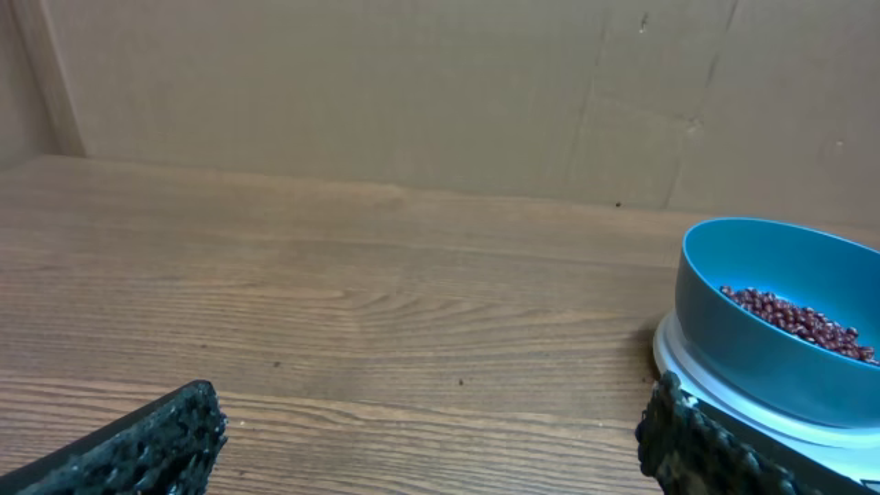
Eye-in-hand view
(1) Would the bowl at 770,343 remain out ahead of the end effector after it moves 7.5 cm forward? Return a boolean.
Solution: True
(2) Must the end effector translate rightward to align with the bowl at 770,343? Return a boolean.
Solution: True
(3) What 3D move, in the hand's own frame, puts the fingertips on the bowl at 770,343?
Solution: 18.1 cm right, 8.1 cm down and 12.4 cm forward
